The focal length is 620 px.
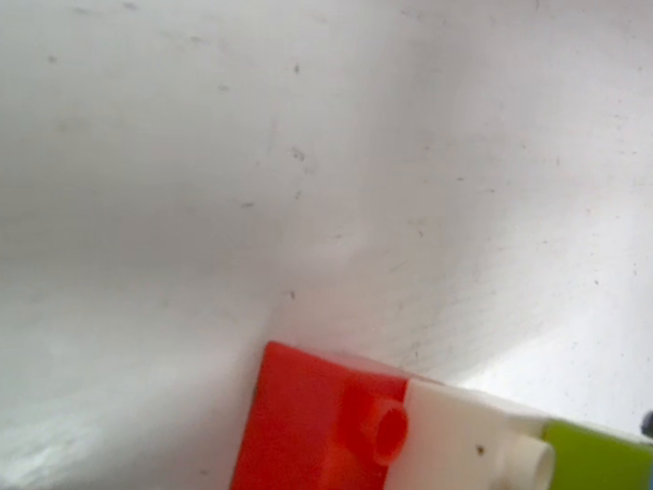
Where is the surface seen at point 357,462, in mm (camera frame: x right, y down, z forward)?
(6, 34, 103)

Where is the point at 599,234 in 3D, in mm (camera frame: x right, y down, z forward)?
(94, -3, 204)

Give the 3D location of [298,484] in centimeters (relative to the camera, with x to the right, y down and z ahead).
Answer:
(-0.4, 3.5, 9.9)

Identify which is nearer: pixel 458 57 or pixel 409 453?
pixel 409 453

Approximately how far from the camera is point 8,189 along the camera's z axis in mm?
74

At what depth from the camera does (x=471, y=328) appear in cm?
15.1

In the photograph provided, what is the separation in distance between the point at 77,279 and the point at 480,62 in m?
0.101

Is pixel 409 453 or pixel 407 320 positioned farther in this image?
pixel 407 320

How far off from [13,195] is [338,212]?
5.4cm

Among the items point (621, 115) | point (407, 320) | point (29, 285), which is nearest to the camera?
point (29, 285)

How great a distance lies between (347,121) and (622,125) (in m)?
0.142

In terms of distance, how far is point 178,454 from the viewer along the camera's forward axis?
9.6 centimetres

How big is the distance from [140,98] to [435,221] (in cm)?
7.2

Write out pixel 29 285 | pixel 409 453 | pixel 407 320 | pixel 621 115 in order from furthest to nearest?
pixel 621 115 → pixel 407 320 → pixel 409 453 → pixel 29 285

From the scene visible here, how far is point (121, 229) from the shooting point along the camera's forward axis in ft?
0.274

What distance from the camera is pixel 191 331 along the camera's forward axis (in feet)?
0.308

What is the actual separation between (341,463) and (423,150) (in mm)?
61

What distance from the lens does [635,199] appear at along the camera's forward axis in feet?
0.736

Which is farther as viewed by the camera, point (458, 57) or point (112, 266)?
point (458, 57)

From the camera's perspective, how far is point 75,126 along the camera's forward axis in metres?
0.078

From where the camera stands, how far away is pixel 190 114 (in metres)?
0.088

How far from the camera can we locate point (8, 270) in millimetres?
75
